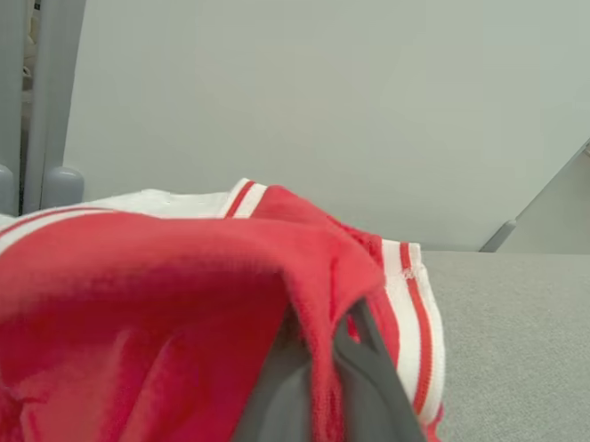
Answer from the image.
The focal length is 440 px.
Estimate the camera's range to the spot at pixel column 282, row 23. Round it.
54 cm
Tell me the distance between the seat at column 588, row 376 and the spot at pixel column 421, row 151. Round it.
47 cm
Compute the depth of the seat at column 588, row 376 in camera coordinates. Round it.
38 cm
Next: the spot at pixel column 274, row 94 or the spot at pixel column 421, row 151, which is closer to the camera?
the spot at pixel column 274, row 94
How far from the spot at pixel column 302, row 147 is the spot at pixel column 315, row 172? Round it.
6 cm
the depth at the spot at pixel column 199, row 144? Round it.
61 cm
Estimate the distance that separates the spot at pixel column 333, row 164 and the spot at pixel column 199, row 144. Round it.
21 cm
